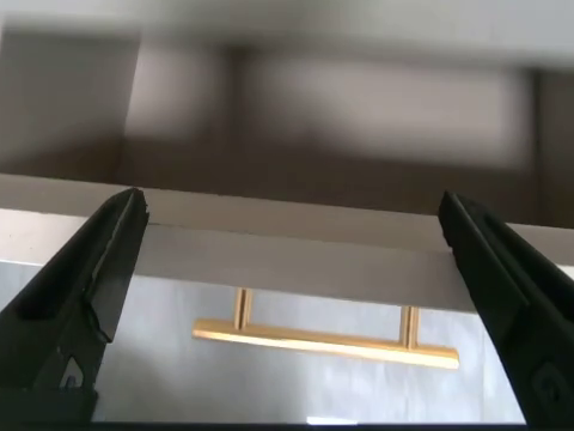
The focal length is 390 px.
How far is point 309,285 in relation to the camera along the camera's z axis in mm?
127

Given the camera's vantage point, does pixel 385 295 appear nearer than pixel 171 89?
Yes

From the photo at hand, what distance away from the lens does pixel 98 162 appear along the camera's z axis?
271 millimetres

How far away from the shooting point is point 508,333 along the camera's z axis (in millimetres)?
92

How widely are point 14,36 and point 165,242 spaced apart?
0.15m

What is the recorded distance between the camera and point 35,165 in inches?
8.00

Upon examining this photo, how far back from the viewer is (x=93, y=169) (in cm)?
26.4

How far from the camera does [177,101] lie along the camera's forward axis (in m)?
0.32

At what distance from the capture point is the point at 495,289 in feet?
0.32

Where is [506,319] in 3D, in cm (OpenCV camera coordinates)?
(5.1, 2.4, 9.3)

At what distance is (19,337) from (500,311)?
103 mm

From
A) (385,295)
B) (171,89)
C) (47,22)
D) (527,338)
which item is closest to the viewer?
(527,338)

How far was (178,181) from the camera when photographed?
30.9 cm

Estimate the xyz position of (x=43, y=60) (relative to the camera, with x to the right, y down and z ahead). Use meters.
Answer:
(-0.132, -0.084, 0.202)

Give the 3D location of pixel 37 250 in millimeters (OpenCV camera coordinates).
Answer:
(-87, 12, 130)

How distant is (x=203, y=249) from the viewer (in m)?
0.13

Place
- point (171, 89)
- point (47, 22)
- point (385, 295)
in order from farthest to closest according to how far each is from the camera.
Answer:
1. point (171, 89)
2. point (47, 22)
3. point (385, 295)

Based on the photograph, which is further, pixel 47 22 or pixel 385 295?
pixel 47 22

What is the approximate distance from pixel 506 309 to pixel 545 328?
0.042 ft

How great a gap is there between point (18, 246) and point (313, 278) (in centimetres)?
10.4

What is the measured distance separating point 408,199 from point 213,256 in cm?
20.9

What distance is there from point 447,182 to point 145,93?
25.2cm
